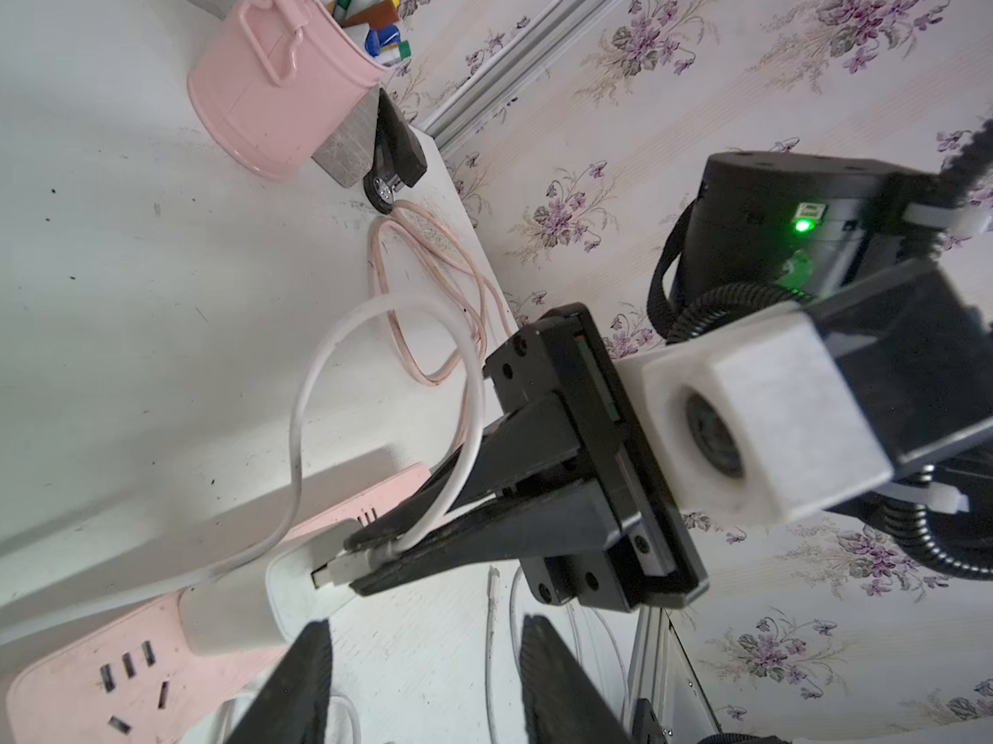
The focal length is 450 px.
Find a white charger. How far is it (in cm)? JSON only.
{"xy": [245, 612], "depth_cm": 14.5}
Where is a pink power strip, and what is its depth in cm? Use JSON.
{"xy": [99, 705], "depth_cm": 14.2}
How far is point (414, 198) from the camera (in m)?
0.544
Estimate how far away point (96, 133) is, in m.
0.246
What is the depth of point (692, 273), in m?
0.178
